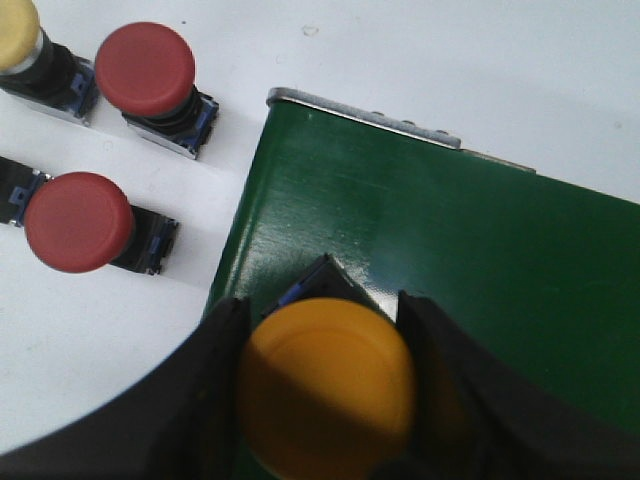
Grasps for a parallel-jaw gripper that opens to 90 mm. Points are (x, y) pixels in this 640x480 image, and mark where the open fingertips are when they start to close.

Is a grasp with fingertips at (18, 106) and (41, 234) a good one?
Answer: No

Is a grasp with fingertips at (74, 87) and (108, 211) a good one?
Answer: No

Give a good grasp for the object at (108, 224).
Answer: [[80, 298], [131, 163]]

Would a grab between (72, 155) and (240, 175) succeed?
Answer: No

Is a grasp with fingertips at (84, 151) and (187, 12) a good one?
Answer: Yes

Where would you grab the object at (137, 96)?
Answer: [[104, 131], [221, 61]]

